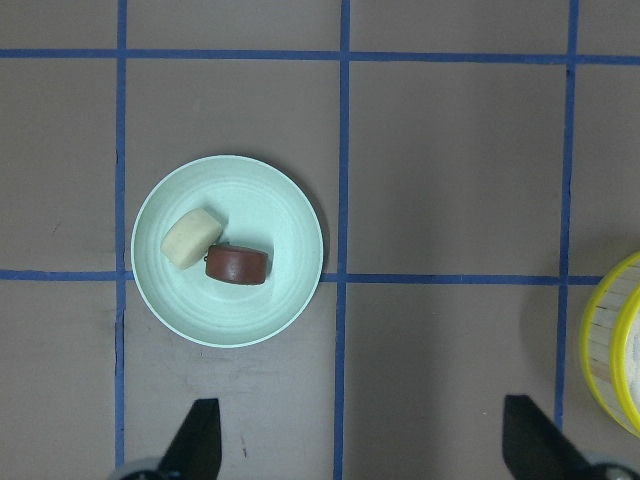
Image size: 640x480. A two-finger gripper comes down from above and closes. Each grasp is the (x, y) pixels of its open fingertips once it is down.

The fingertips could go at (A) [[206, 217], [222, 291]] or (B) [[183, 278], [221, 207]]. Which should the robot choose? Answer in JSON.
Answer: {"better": "B", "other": "finger_hits_object"}

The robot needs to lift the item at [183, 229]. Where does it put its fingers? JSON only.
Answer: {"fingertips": [[203, 280], [234, 235]]}

